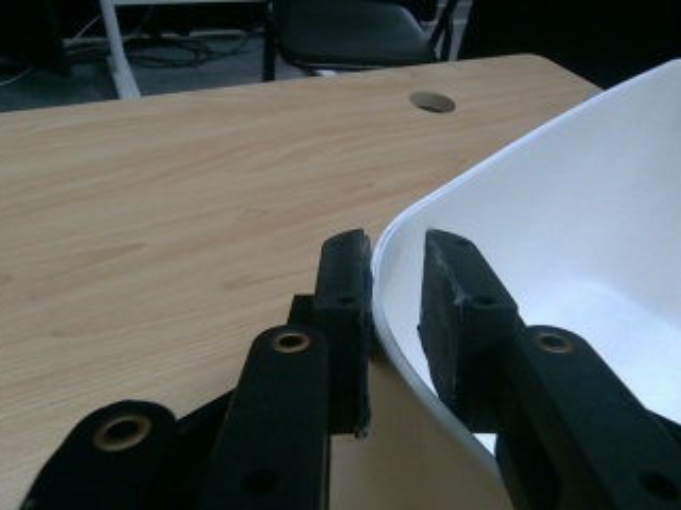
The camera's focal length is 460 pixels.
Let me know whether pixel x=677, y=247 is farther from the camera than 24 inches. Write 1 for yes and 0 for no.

0

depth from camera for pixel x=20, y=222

11.7 inches

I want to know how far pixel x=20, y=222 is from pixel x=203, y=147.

5.5 inches

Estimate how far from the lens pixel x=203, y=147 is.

15.0 inches

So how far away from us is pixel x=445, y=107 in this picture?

19.0 inches

